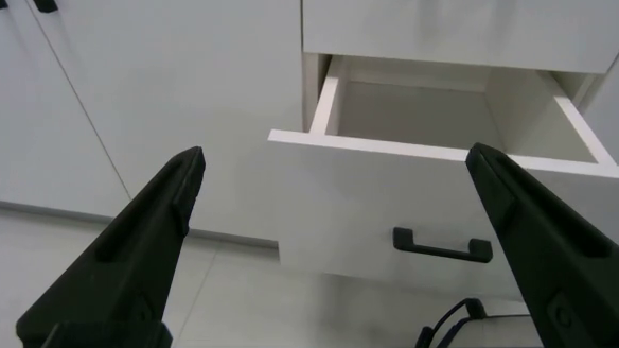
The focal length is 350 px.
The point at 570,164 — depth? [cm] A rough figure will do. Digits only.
29

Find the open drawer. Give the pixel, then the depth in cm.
431,195, 34 cm

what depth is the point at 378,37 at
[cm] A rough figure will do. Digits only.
43

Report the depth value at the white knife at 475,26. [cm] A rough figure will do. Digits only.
Not found

